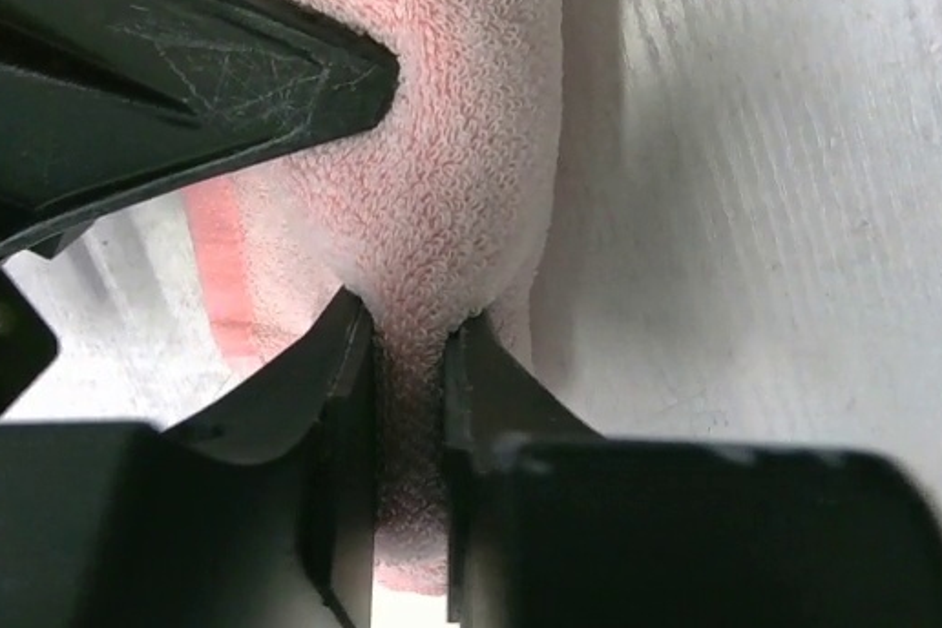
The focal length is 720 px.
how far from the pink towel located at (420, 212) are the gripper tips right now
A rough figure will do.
0.04 metres
